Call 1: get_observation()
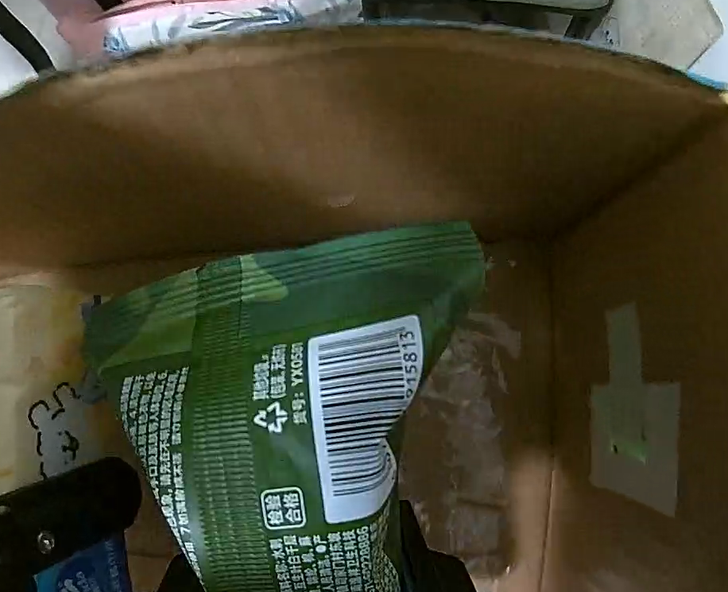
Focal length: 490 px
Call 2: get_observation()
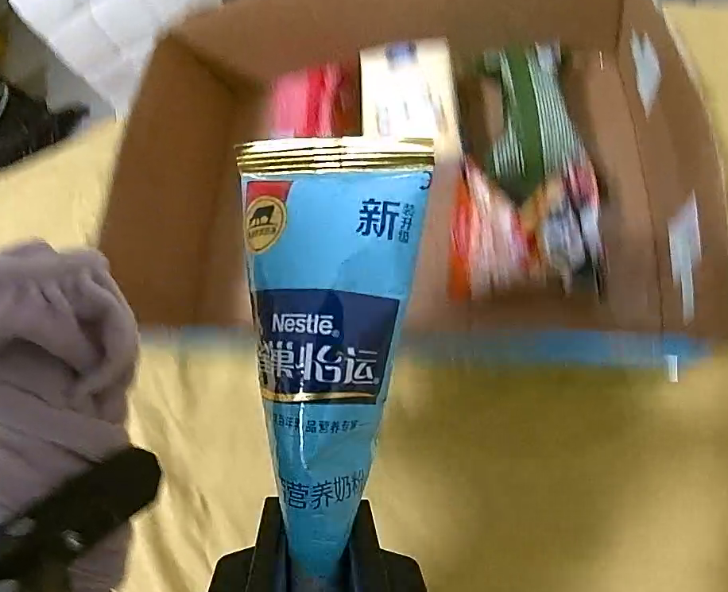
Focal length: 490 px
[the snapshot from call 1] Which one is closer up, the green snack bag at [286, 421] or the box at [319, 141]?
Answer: The green snack bag
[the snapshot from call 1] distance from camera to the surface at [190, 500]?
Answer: 6.7 centimetres
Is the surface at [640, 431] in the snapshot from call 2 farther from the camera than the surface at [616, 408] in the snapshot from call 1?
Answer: Yes
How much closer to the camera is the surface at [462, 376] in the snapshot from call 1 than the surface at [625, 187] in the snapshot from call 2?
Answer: 12.7 centimetres
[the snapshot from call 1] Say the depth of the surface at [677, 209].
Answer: 8.7 centimetres
